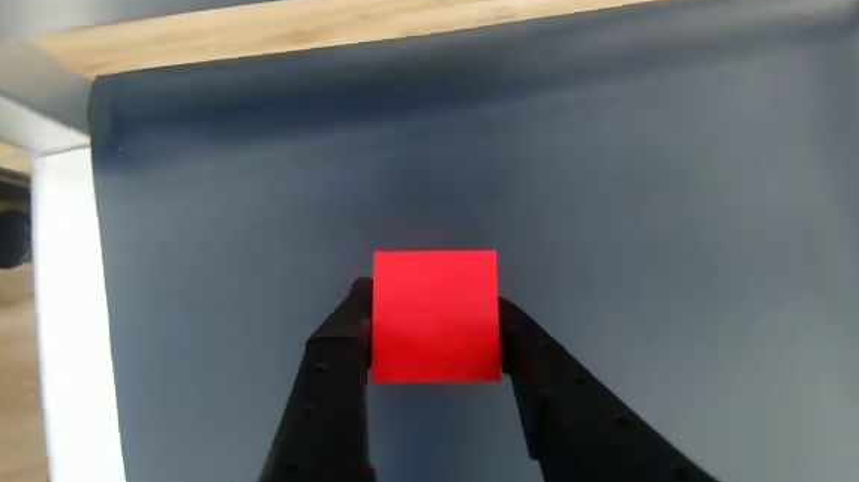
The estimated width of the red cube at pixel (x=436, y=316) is 1.5 inches.
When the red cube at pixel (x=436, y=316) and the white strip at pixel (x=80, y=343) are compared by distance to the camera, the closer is the red cube.
